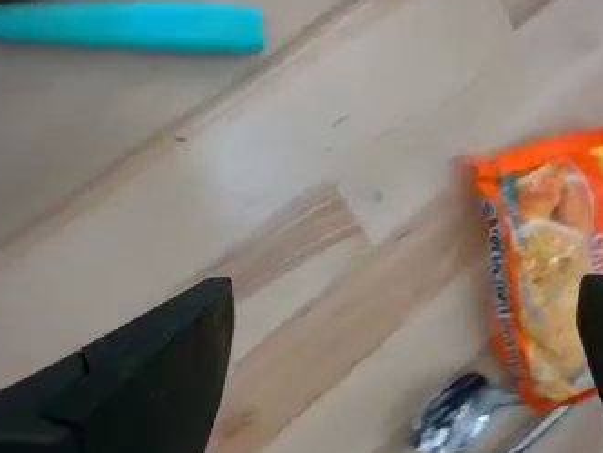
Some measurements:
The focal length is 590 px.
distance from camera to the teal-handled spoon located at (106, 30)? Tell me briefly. Maybe 21.7 centimeters.
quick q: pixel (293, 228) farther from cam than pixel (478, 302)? nope
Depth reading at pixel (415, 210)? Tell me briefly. It's 28.6 centimeters away.
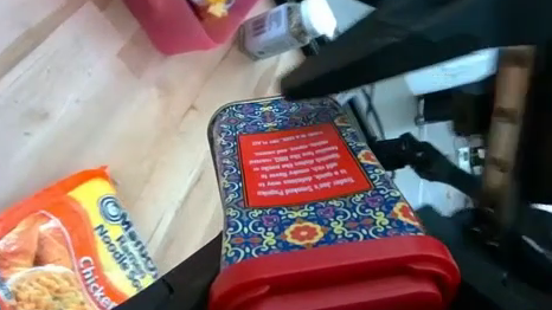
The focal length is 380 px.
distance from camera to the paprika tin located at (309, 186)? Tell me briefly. Maybe 8.6 centimeters.
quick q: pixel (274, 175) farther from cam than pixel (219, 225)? nope
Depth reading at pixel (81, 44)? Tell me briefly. It's 32.1 centimeters away.
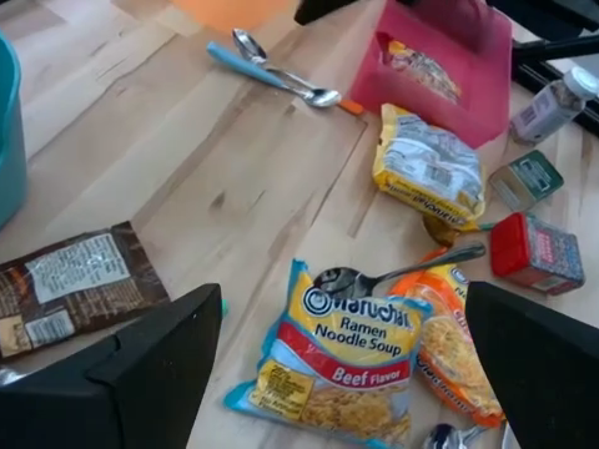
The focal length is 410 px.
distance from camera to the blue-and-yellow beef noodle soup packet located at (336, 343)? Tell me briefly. Maybe 27.7 centimeters.
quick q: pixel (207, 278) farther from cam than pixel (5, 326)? yep
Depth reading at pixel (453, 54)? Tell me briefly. It's 60.8 centimeters away.
